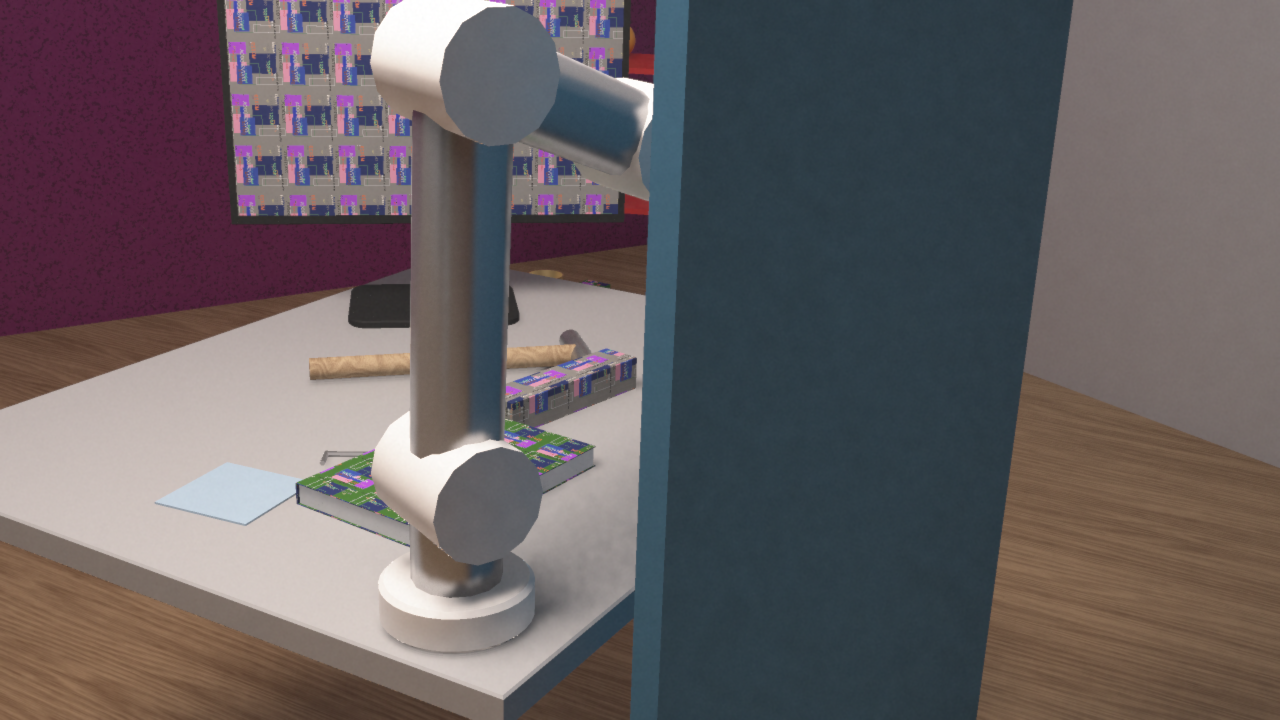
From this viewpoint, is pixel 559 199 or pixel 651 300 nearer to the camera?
pixel 651 300

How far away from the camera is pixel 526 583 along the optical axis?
1.044 m

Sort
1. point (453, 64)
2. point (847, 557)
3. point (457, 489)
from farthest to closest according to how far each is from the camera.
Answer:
1. point (847, 557)
2. point (457, 489)
3. point (453, 64)

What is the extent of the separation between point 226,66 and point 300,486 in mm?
675

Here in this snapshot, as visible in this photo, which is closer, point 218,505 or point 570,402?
point 218,505

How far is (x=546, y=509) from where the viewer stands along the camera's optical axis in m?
1.248

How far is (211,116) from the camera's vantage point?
3957 mm

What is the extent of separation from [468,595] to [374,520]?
20.0 cm

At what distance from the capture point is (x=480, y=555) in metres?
0.997

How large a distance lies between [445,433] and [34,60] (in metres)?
3.168

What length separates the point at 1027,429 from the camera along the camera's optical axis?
3.398 m

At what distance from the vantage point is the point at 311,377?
60.37 inches

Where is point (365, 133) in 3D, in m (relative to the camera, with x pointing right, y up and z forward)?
(-0.348, 0.287, 1.724)

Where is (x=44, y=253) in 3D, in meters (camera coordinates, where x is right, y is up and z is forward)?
(-1.665, 0.298, 3.801)

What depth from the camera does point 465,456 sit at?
96.9cm

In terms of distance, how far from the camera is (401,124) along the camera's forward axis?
1.727 meters

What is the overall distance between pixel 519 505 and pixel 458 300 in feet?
0.540

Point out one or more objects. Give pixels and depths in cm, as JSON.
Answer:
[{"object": "box", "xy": [569, 387], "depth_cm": 146.0}]
